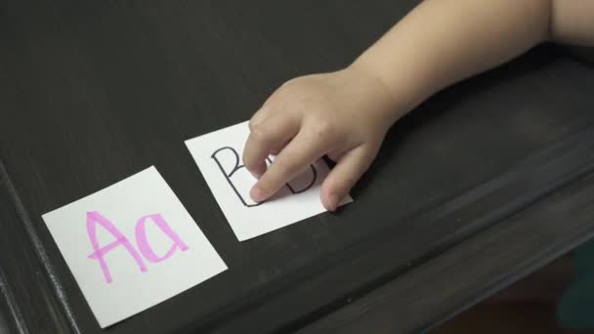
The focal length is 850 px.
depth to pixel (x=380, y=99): 505 mm.
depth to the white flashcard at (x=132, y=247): 468 mm.
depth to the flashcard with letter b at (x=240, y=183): 497 mm.
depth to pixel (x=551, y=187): 481 mm.
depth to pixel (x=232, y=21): 577 mm.
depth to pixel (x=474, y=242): 465 mm.
